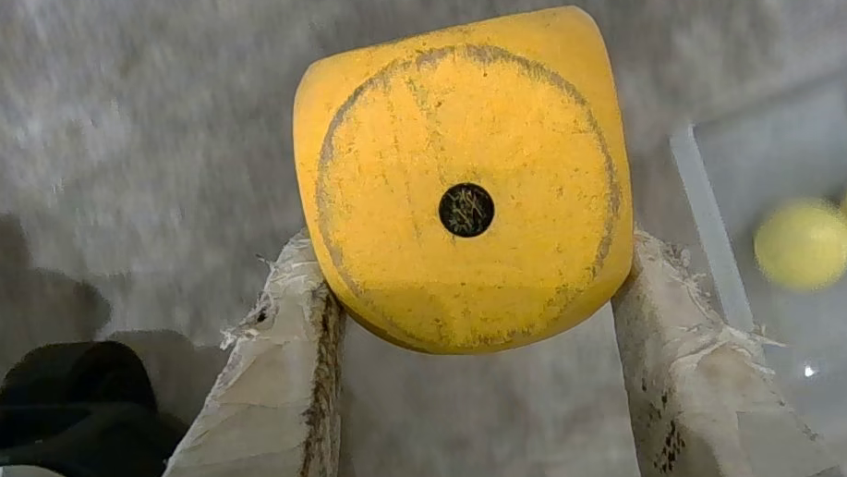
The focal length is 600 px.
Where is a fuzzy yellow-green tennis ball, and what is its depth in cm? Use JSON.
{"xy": [802, 236], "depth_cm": 44.5}
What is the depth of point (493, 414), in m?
0.537
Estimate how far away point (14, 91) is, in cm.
51.6
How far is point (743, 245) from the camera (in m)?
0.499
